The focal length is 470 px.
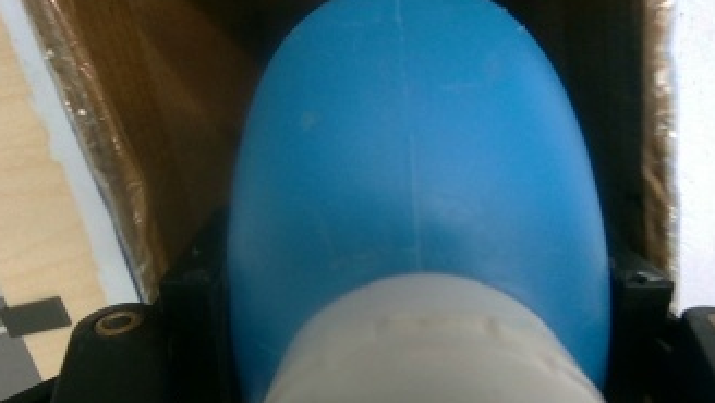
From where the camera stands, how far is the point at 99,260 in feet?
0.90

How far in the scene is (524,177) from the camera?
71 millimetres

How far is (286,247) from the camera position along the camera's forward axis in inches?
2.81

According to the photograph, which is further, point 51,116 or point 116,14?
point 51,116

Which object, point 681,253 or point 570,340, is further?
point 681,253

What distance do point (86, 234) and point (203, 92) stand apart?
0.20m

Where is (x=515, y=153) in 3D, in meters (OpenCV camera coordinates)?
(0.024, -0.007, 0.072)

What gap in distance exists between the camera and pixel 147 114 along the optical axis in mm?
100

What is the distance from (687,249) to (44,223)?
36.9 centimetres

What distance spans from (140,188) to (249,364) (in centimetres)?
4.1

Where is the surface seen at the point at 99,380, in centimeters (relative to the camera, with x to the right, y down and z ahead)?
(-3.3, 2.3, 5.9)

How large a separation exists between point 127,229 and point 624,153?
0.286 feet

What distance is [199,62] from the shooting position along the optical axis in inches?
5.35

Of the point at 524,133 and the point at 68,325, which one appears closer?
the point at 524,133

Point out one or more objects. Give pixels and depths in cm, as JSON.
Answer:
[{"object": "box", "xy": [105, 131], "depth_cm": 8.4}]

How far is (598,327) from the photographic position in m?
0.07

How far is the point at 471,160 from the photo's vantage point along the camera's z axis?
7.0cm

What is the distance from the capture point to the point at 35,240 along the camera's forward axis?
28.9 cm
